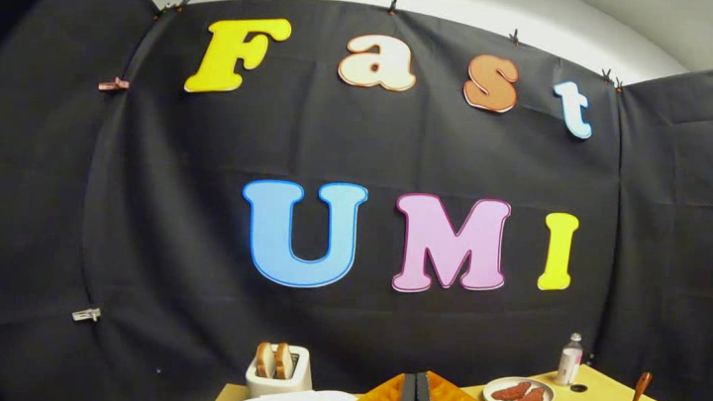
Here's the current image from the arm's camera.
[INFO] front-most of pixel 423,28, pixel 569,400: pixel 569,400
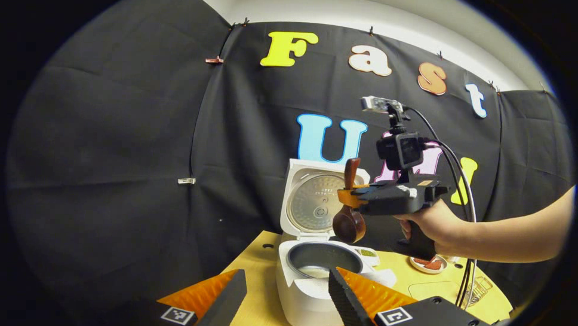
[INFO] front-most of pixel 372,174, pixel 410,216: pixel 410,216
